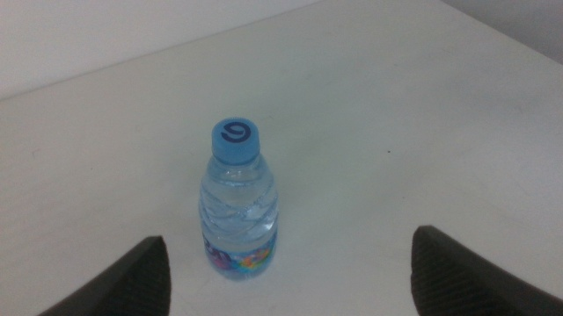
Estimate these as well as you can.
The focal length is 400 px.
- Lateral offset, tool tip to the bottle near (237, 191) (centimeters)?
- Relative to the jaws, the side-to-side position of the bottle near (237, 191) is 3.3 centimeters left.
- how far till the fingertips are even with the bottle near (237, 191)
(in centimeters)
- The approach-axis offset between the TCP and the bottle near (237, 191) is 14.5 centimeters.
